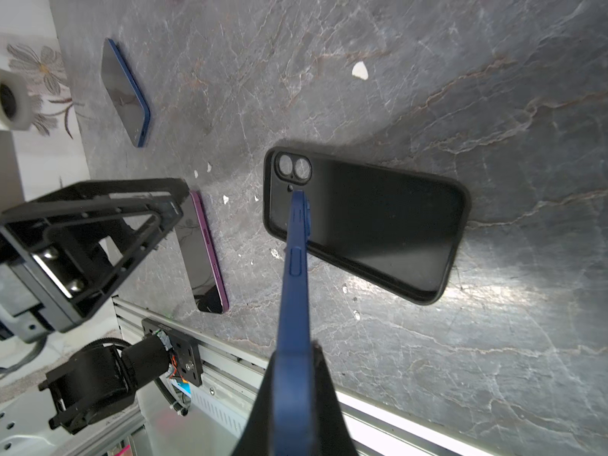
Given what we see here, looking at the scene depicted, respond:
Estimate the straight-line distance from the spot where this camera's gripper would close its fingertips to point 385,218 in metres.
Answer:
0.109

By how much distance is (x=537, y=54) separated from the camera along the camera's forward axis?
11.5 cm

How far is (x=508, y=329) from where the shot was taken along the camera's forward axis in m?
0.145

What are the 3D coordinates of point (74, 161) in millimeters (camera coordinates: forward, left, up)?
(595, 551, 150)

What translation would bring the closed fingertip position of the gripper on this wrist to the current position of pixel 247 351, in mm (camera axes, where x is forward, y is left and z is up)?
(214, 64, -90)

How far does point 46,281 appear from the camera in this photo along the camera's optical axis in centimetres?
13.5

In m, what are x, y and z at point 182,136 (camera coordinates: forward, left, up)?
(0.306, 0.148, 0.105)

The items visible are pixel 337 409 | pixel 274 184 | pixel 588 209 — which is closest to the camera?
pixel 337 409

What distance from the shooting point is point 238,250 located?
281 millimetres

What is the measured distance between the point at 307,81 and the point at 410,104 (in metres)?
0.078

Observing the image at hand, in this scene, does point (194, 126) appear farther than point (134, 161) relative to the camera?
No

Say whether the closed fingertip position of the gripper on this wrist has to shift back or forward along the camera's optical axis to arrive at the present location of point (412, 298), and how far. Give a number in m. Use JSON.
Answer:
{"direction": "forward", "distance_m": 0.073}

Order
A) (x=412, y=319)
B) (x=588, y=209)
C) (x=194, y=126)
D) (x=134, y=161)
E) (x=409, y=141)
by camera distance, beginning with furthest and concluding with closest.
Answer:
1. (x=134, y=161)
2. (x=194, y=126)
3. (x=412, y=319)
4. (x=409, y=141)
5. (x=588, y=209)

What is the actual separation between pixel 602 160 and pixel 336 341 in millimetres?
188

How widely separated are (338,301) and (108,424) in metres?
0.757

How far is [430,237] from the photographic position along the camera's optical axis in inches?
6.17

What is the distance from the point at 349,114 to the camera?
17.3cm

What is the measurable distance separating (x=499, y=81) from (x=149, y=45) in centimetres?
37.5

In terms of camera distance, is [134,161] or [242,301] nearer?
[242,301]

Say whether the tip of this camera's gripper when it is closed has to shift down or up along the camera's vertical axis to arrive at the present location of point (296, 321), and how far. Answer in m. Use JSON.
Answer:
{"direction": "up", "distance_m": 0.023}

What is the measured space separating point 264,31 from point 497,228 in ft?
0.688

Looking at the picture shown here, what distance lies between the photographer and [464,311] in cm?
15.6

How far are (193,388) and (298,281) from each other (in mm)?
439

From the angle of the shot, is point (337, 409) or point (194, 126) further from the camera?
point (194, 126)

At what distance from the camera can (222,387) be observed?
1.162 feet

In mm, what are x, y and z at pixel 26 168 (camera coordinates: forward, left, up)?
(535, 602, 120)

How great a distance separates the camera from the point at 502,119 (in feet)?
0.417
